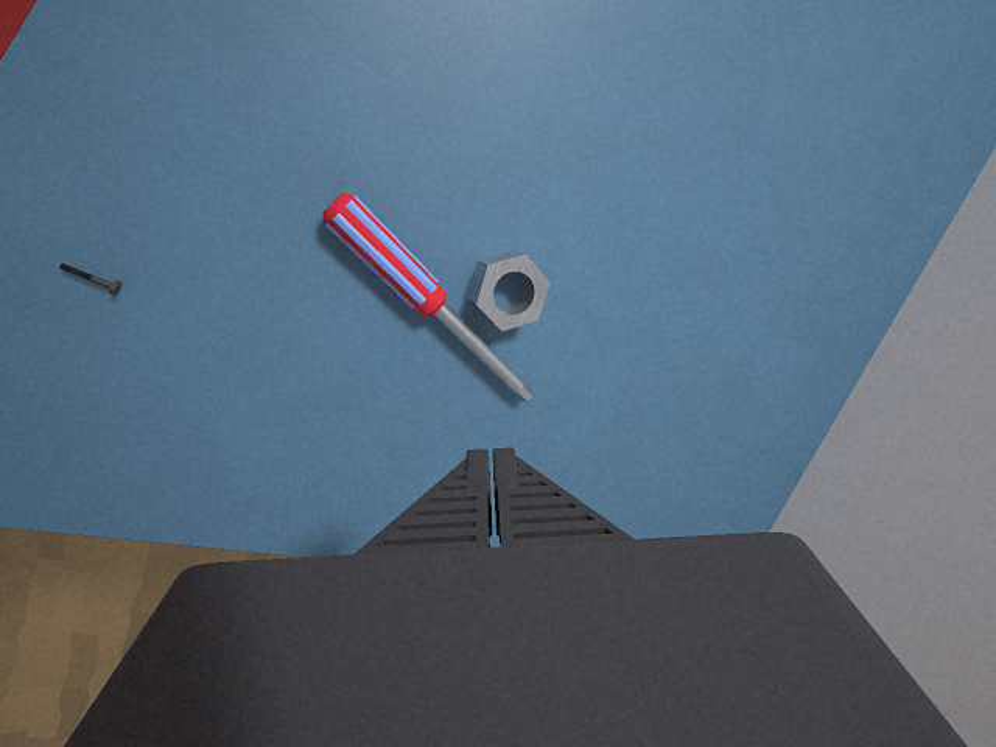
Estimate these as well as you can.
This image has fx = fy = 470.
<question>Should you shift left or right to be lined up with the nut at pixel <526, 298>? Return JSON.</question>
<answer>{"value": "right"}</answer>
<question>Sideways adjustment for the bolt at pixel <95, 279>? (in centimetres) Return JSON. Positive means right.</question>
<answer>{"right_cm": -17.6}</answer>
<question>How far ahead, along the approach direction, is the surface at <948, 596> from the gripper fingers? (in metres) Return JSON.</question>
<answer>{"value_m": 0.089}</answer>
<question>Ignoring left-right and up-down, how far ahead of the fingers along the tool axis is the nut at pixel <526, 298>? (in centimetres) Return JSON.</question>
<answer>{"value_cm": 14.9}</answer>
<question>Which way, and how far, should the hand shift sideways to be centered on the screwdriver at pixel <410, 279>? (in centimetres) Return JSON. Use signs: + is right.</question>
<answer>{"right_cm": -3.8}</answer>
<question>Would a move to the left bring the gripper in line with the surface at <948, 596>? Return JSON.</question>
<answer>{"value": false}</answer>
